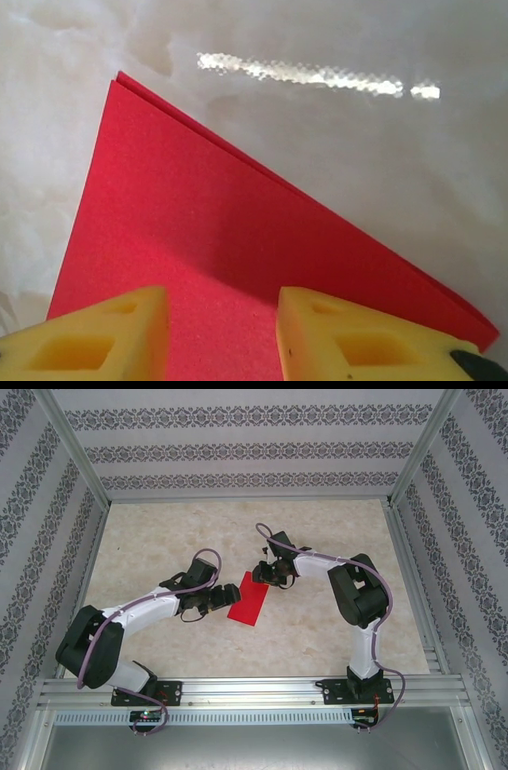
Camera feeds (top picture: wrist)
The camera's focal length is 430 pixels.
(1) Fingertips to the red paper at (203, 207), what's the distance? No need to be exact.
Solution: The red paper at (203, 207) is 2 cm away.
